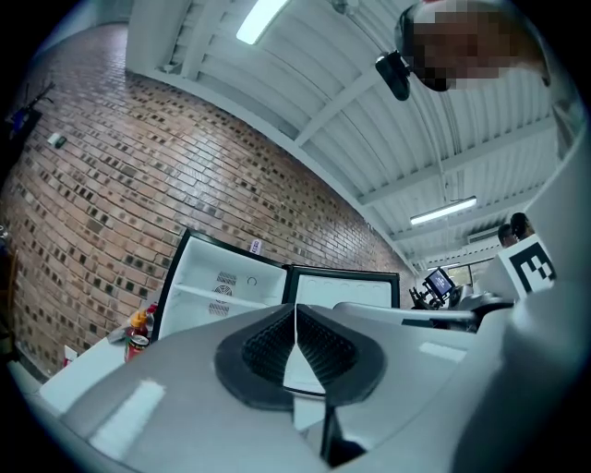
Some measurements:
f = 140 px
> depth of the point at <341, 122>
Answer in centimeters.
130
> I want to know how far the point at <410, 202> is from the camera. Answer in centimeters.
212
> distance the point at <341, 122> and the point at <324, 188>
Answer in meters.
0.83
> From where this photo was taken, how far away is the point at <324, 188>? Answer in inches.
61
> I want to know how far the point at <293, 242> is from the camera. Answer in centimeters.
107
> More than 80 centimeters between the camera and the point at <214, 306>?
Nope.
